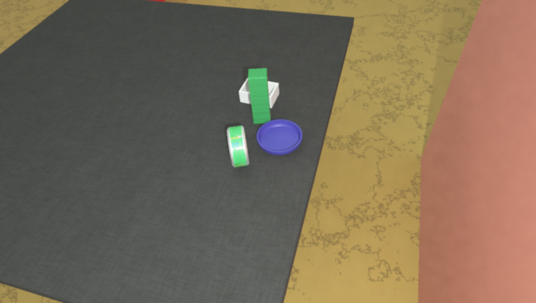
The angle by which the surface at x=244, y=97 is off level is 90 deg.
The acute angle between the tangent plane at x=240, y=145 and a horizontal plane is 41 deg.
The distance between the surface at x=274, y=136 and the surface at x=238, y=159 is 5.2 inches.
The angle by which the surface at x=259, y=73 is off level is 0 deg.
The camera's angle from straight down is 41 deg.
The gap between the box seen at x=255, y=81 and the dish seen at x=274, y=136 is 0.5 inches.
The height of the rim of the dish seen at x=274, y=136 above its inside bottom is 0.6 inches.
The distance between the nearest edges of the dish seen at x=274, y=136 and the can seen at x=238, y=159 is 1.0 inches.
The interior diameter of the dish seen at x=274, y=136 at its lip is 3.7 inches.
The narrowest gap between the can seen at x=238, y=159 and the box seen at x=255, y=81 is 2.7 inches.
